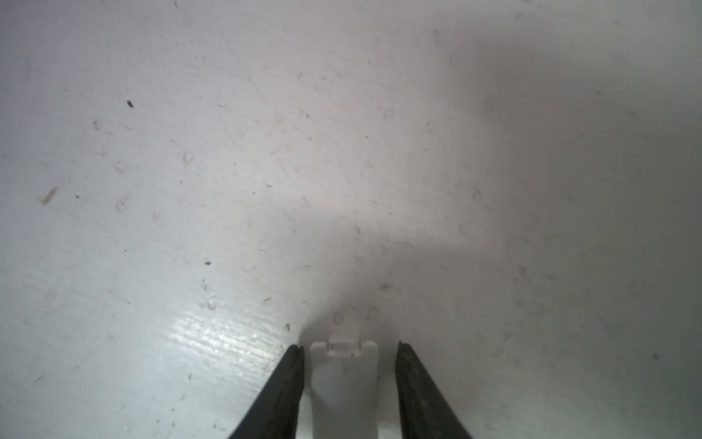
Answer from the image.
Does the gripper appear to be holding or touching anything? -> Can't tell; a pale piece sits between its fingers
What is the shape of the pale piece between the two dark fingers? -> Roughly rectangular with a notched top
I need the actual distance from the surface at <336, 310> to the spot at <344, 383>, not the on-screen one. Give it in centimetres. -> about 2.4 cm
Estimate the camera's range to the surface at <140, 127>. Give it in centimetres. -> about 9.5 cm
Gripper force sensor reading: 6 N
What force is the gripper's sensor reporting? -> The gripper's force sensor reports 6 N.
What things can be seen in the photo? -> Two dark gripper fingers, a pale notched piece between them, and a whitish surface with scattered specks and marks.
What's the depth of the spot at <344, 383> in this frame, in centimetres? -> about 9.0 cm
